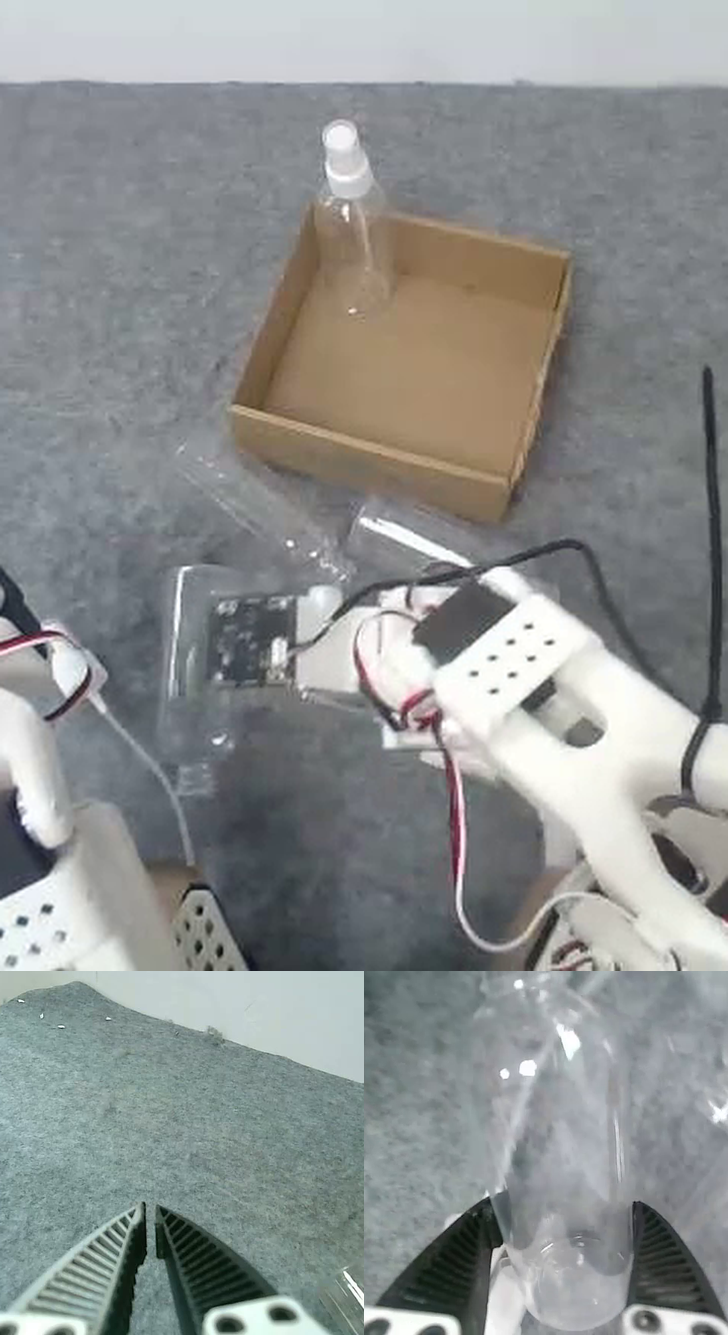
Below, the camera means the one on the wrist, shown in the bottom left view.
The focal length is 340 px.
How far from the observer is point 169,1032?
517mm

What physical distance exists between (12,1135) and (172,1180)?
162 mm

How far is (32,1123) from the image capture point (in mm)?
350

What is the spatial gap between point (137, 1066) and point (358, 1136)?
11.23 inches

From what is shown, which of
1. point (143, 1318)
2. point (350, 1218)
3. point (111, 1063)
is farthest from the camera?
point (111, 1063)

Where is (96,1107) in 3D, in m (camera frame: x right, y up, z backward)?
(-0.095, 0.050, -0.382)

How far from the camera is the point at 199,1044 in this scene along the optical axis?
0.501 meters

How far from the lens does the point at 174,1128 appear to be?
1.226 feet

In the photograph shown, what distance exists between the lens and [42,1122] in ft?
1.155

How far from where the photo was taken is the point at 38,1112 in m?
0.363

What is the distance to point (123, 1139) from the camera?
0.351 meters

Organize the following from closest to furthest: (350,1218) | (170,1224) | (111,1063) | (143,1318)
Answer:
1. (170,1224)
2. (143,1318)
3. (350,1218)
4. (111,1063)

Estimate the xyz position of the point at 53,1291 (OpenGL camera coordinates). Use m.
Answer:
(-0.033, -0.035, -0.087)

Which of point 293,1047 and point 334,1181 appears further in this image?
point 293,1047

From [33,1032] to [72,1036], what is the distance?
0.184 feet

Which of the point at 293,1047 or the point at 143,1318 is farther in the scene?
the point at 293,1047

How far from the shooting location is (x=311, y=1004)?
0.480m

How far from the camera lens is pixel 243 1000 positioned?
20.65 inches

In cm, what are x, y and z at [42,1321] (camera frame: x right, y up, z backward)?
(-3.0, -3.6, -7.2)

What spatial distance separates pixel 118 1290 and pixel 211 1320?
0.027 m

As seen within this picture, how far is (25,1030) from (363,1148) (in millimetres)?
468

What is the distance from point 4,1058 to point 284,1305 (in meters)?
0.460
